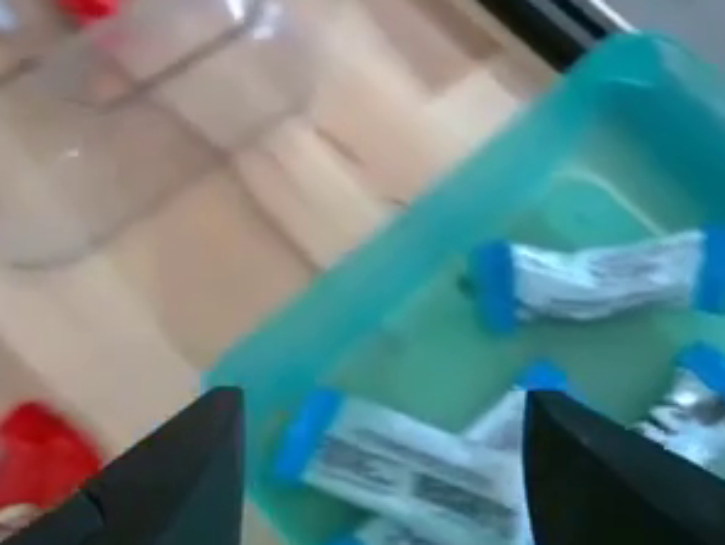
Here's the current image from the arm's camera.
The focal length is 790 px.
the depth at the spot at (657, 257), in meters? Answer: About 0.265 meters
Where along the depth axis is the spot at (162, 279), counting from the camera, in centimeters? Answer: About 27.3 centimeters
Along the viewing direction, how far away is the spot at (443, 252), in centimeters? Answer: About 26.8 centimeters
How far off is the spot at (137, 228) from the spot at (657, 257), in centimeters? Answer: About 17.7 centimeters
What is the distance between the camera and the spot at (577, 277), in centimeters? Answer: About 26.0 centimeters
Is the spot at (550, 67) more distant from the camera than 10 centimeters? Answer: Yes
